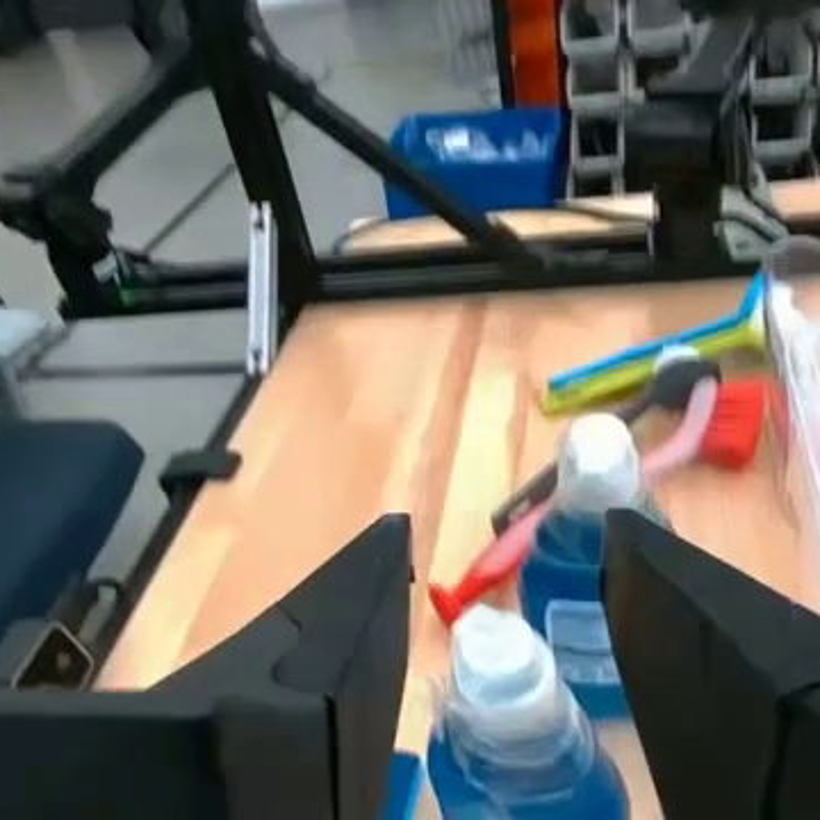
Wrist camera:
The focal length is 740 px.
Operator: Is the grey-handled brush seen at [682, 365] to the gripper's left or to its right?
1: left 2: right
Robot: 2: right
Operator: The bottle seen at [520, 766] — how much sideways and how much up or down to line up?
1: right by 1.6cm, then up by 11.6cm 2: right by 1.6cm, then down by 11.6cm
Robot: 2: right by 1.6cm, then down by 11.6cm
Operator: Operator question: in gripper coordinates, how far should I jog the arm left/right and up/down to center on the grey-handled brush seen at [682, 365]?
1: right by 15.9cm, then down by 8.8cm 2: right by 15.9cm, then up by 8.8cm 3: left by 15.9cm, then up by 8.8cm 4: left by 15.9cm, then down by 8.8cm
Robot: 1: right by 15.9cm, then down by 8.8cm
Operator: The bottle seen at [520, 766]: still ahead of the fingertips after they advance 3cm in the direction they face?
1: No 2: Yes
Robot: 2: Yes
